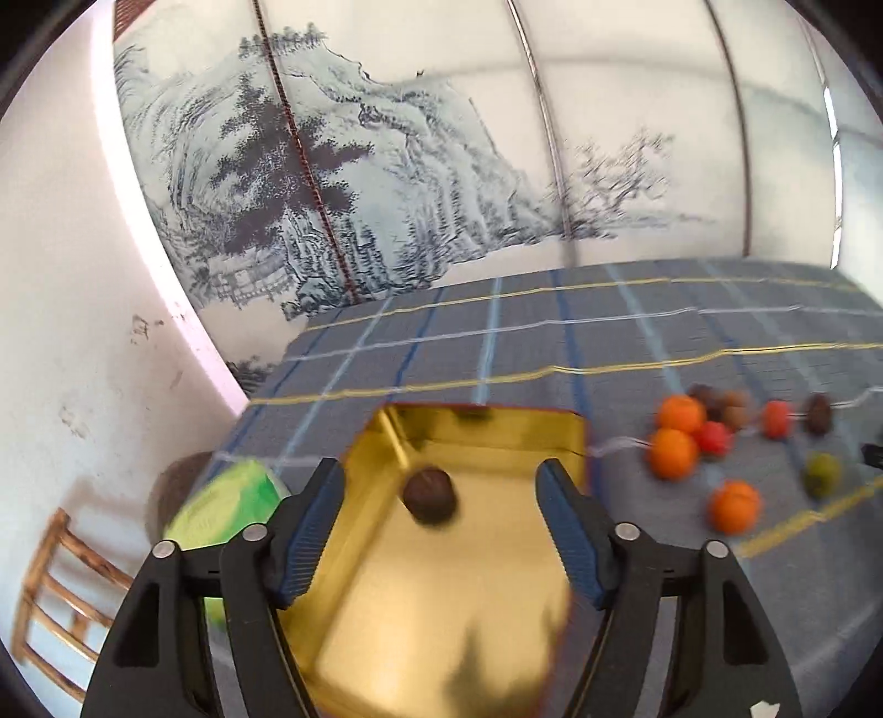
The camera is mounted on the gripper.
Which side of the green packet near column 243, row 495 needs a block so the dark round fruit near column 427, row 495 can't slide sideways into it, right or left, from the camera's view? right
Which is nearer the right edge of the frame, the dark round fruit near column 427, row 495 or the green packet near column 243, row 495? the dark round fruit
